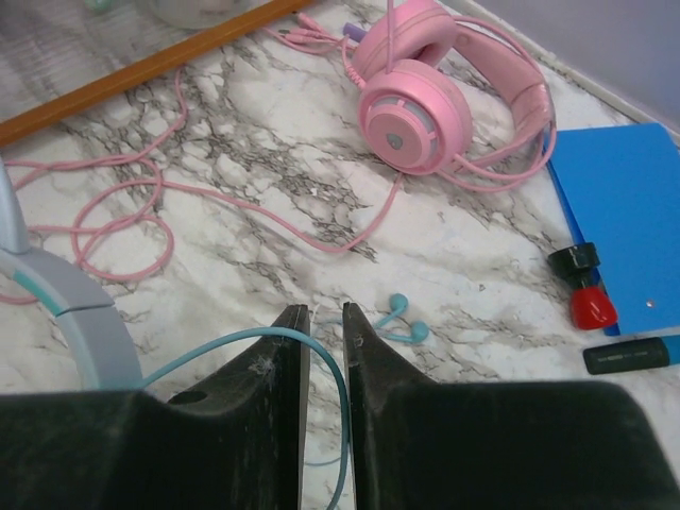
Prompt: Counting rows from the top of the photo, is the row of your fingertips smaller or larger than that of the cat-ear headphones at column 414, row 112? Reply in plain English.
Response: The row number is larger for the fingertips.

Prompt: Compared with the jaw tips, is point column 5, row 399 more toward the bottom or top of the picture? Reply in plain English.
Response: Point column 5, row 399 is nearer the bottom of the picture than the jaw tips.

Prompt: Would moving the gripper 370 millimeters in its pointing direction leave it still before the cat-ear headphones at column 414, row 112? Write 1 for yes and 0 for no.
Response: 0

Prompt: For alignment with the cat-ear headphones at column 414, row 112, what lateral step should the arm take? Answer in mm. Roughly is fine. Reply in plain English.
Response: Roughly 66 millimeters to the right for the cat-ear headphones at column 414, row 112.

